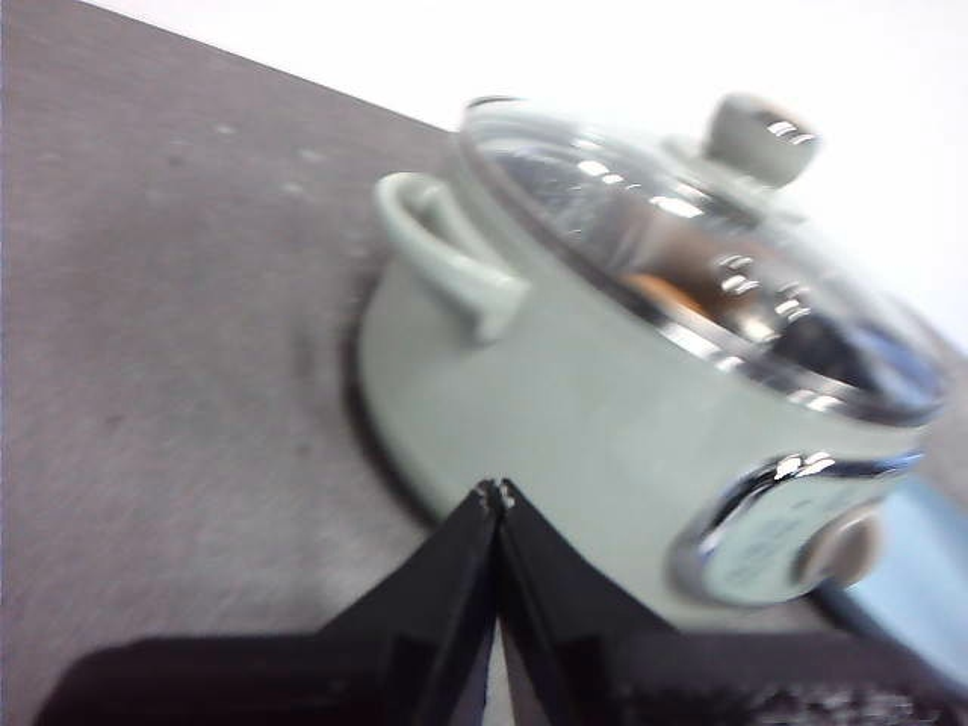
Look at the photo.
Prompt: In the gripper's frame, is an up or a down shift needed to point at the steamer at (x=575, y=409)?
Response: Down

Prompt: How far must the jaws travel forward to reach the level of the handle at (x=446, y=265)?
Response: 4.0 inches

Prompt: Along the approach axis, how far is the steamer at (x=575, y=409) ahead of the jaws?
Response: 3.7 inches

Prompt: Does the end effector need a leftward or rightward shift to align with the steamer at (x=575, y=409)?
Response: Right

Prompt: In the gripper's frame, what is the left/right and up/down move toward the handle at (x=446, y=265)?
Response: Left by 0.6 inches and up by 1.0 inches

